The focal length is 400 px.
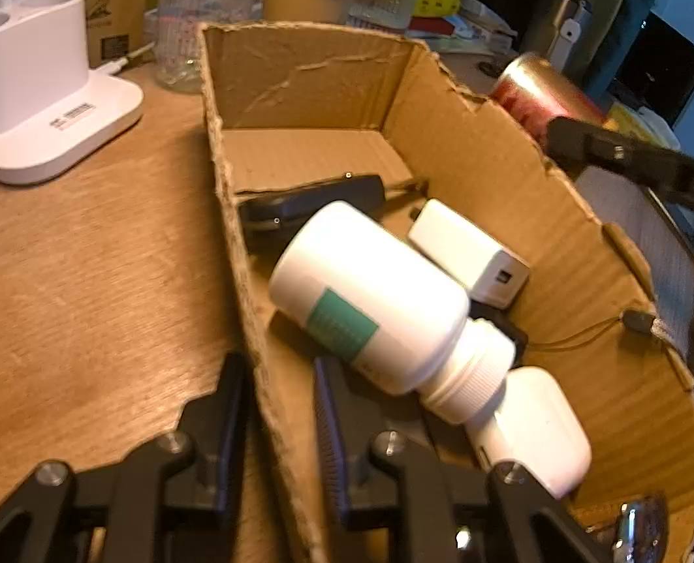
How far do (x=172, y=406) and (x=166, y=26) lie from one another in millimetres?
216

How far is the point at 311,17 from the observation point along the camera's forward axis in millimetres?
226

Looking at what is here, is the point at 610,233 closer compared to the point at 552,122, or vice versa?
the point at 610,233

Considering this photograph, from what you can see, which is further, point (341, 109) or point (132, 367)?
point (341, 109)

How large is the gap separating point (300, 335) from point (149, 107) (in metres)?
0.171

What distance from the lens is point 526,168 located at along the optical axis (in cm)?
15.4

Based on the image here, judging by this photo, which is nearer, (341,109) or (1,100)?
(1,100)

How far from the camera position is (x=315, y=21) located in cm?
22.9

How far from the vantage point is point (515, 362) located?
0.144 metres

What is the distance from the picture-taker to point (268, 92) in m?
0.196

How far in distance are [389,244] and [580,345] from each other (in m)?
0.088

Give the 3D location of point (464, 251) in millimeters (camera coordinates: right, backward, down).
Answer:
(44, -144, -11)

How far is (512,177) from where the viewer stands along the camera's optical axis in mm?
161

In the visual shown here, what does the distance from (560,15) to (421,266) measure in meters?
0.545

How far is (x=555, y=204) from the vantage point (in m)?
0.143

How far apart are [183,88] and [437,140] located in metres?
0.159

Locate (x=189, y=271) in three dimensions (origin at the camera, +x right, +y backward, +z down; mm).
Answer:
(-60, -144, -4)

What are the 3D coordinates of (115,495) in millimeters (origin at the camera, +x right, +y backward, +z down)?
(-39, -55, 39)

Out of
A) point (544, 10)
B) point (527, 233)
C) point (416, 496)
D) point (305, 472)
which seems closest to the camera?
point (416, 496)

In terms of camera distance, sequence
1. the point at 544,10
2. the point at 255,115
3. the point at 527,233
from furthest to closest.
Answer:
1. the point at 544,10
2. the point at 255,115
3. the point at 527,233

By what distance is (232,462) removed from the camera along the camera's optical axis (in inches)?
2.97

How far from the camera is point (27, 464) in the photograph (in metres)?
0.082

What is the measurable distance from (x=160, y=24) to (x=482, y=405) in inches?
10.21
